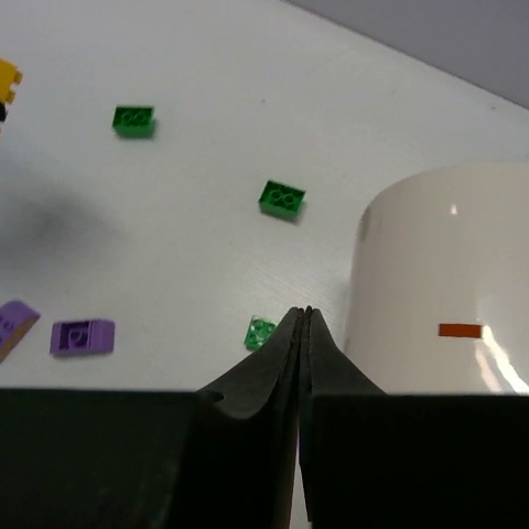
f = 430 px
**Suppose the purple lego located at <12, 320> got nudged directly away from the green brick located at <280, 201>. Would it move to the left or right in the image?**
left

**If the purple lego located at <12, 320> were shoved to the right across the picture, would it head toward the middle or the edge?**
the middle

